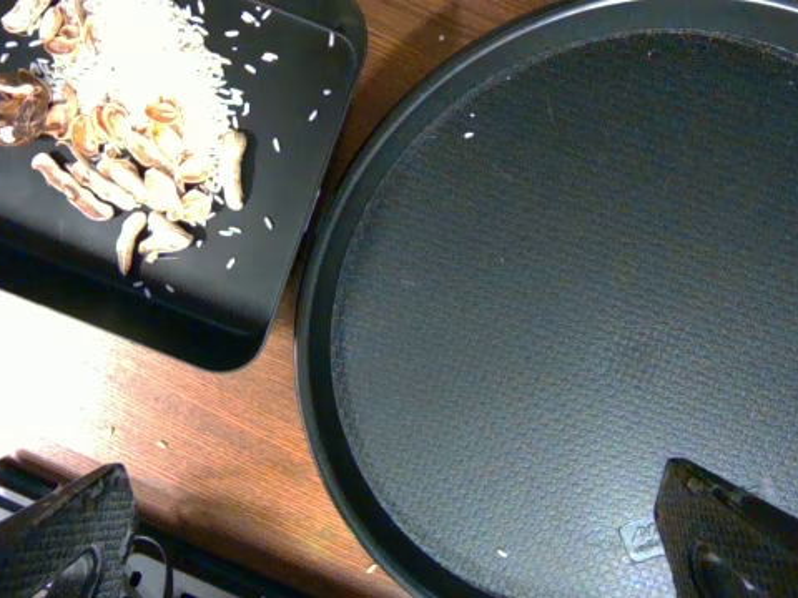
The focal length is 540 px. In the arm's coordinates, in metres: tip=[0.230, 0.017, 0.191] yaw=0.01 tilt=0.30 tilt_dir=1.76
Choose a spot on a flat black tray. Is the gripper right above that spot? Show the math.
Flat black tray: pixel (251, 249)
Going straight down, the gripper lands at: (420, 303)
Gap right in the picture ≈ -0.092 m
Gap up in the picture ≈ 0.028 m
Picture right, in the arm's axes = (cos(yaw), sin(yaw)) = (cos(0.01), sin(0.01)) = (1.000, 0.010)
Picture up, in the arm's axes = (-sin(yaw), cos(yaw)) = (-0.010, 1.000)
Move = gap right · picture right + gap up · picture up = -0.092 · (1.000, 0.010) + 0.028 · (-0.010, 1.000) = (-0.092, 0.027) m
Goal = tip + move = (0.230, 0.017) + (-0.092, 0.027) = (0.138, 0.044) m
Distance to move = √((-0.092)² + 0.027²) = 0.096 m
Lined up (within 0.02 m)? 0.096 ≥ 0.02, so no
